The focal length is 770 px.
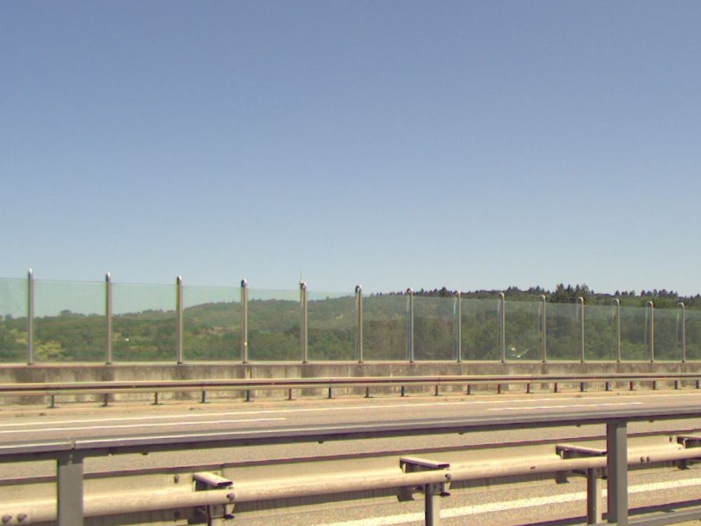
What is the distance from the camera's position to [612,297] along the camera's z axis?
3180 cm

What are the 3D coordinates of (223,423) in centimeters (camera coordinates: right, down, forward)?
(-249, 305, 1539)

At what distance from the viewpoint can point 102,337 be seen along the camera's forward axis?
22.4 meters

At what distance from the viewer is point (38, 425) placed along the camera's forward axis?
1509cm

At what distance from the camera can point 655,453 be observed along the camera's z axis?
5.30 meters

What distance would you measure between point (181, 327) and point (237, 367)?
2.05 m

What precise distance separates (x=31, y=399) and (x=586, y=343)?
20387 mm

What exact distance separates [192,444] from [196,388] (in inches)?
472

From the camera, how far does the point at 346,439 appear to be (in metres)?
11.9

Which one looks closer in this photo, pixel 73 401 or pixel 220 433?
pixel 220 433

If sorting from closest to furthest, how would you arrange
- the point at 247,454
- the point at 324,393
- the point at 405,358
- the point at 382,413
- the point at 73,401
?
the point at 247,454
the point at 382,413
the point at 73,401
the point at 324,393
the point at 405,358

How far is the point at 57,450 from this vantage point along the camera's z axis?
11.1 m

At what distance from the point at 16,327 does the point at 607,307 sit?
22092 millimetres

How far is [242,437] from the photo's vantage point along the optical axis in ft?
41.4

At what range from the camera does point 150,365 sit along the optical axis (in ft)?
74.9

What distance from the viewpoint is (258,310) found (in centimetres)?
2463

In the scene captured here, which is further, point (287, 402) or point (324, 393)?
point (324, 393)

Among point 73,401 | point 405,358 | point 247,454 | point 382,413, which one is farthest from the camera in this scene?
point 405,358

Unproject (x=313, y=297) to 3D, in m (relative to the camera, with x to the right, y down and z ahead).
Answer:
(-1.19, 1.10, 25.29)

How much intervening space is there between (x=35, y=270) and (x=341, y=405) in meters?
9.09

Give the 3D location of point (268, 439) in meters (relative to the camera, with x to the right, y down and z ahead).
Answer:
(-1.29, 2.70, 12.28)

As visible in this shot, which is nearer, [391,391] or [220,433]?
[220,433]

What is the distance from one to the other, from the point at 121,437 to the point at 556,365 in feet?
67.5
